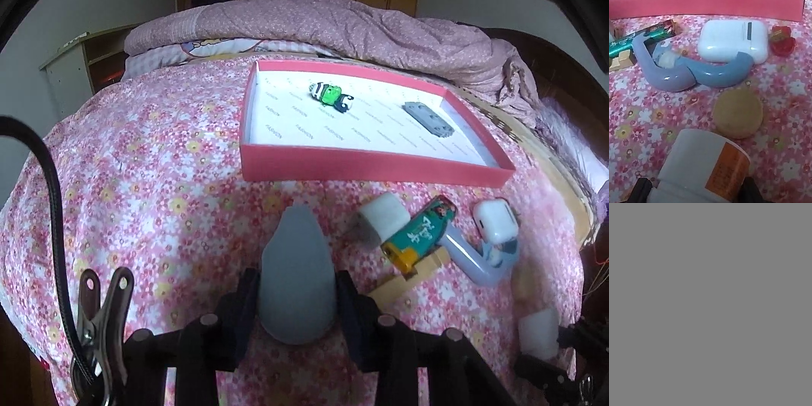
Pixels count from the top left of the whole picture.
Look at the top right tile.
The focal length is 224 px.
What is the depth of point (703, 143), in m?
0.100
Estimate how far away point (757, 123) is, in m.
0.131
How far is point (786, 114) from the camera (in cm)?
14.0
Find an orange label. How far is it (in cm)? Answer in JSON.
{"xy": [728, 171], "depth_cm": 9.8}
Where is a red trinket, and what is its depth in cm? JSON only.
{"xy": [782, 45], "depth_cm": 15.6}
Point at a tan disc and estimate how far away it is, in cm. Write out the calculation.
Location: (738, 114)
Endpoints: (712, 121), (762, 105)
Apparent size = √((762 − 712)² + (121 − 105)²) = 52 px
True size ≈ 3.2 cm
Distance from the camera = focal length × true size ÷ apparent size = 224 × 3.2 ÷ 52 = 13.8 cm
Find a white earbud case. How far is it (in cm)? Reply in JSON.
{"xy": [733, 41], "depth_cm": 15.5}
